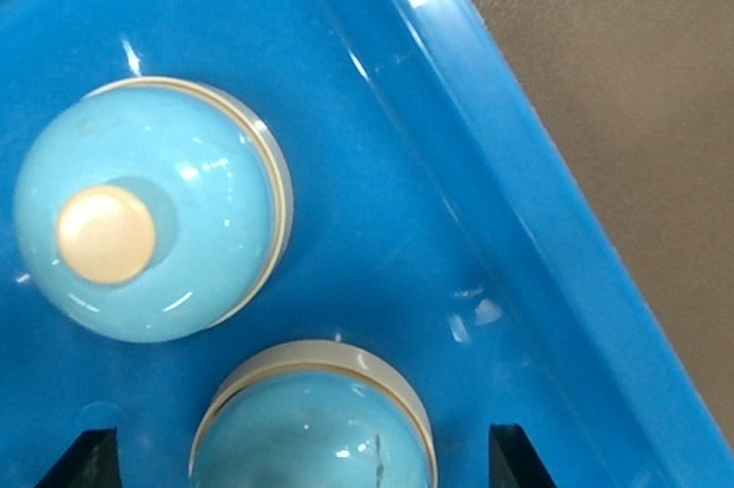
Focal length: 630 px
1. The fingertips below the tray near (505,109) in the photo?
Yes.
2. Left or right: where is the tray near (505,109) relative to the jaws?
Easy: right.
